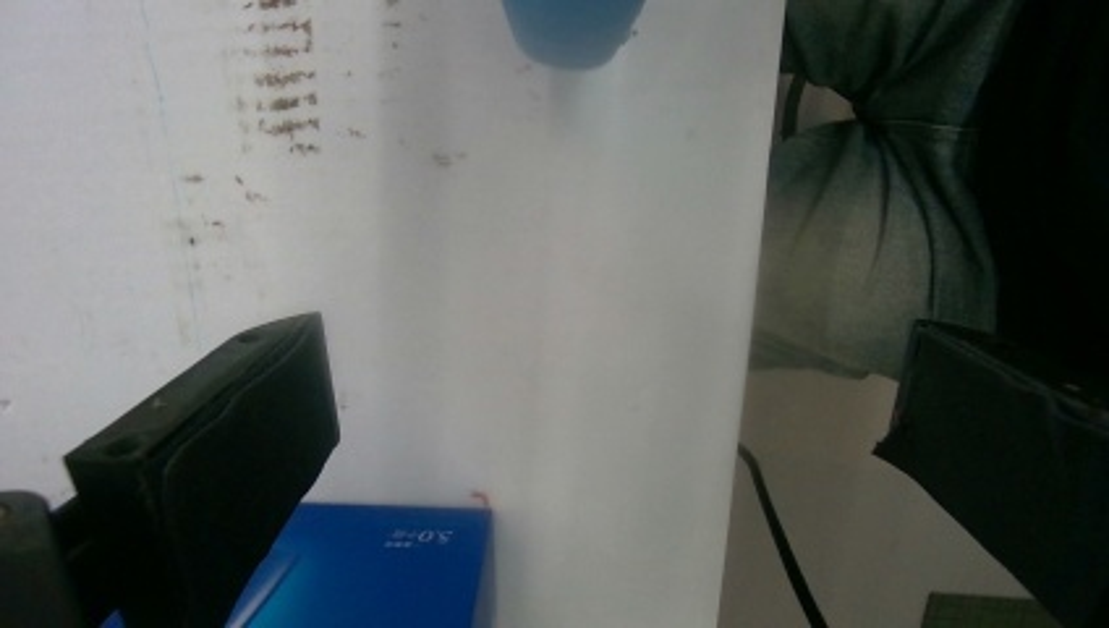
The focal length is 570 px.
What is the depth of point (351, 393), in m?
0.31
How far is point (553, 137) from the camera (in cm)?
27.8
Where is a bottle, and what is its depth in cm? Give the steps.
Location: (568, 27)
Endpoints: (513, 35), (629, 35)
Size in the image = 629 - 513 = 116 px
Physical size ~ 5.4 cm
Depth = focal length * physical size / size in the image = 570 * 5.4 / 116 = 26.5 cm
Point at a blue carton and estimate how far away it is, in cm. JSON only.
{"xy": [380, 571], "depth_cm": 27.6}
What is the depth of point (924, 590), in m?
1.14
